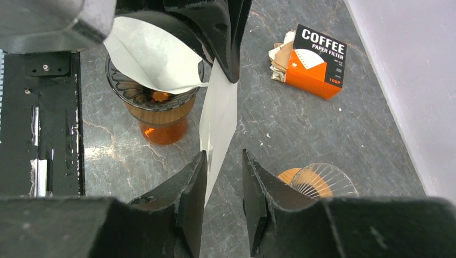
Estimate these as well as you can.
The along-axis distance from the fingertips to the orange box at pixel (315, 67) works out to 34.5 centimetres.
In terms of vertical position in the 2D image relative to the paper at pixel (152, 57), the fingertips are further down.
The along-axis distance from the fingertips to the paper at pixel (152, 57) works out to 17.0 centimetres.
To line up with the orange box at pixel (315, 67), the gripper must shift right.
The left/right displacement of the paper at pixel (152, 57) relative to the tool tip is 9.1 centimetres left.
